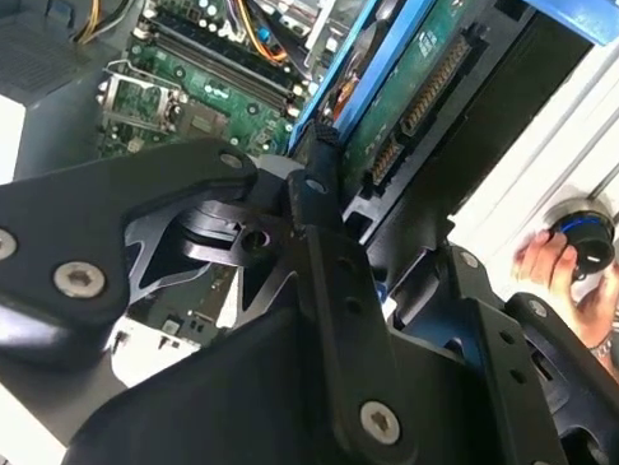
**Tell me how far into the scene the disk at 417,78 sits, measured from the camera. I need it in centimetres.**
12.3 cm

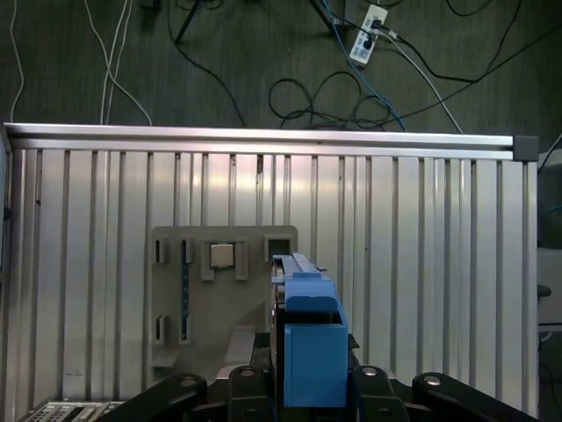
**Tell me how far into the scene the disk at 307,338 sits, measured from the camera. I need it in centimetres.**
11.2 cm

